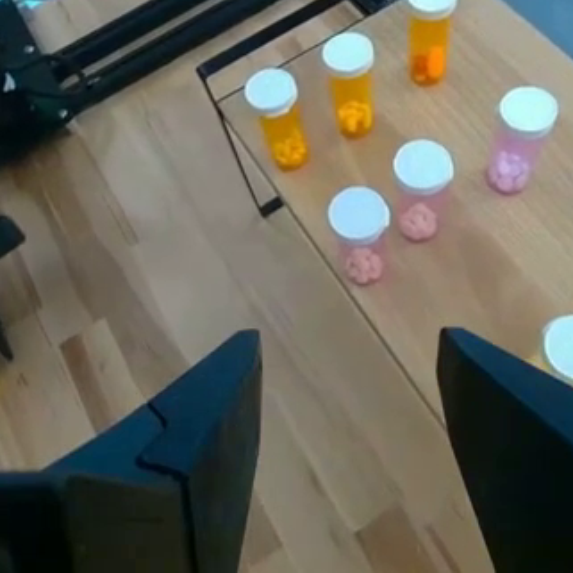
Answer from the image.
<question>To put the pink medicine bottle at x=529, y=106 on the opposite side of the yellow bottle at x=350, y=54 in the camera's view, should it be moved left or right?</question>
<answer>left</answer>
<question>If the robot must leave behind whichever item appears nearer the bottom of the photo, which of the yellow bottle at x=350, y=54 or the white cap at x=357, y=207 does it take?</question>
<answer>the yellow bottle</answer>
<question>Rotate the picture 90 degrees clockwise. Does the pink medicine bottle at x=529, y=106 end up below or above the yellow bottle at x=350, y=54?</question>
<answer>below</answer>
